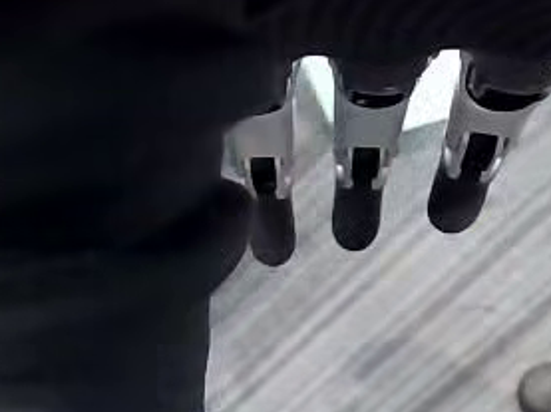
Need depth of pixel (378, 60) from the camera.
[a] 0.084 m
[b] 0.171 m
a

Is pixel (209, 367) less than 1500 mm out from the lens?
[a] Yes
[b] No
a

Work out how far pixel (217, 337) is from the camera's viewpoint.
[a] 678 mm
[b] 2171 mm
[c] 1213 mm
a

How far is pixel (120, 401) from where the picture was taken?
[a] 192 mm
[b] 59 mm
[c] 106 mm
b

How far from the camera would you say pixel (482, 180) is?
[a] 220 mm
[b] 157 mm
b

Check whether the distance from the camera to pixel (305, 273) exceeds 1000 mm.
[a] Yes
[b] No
b

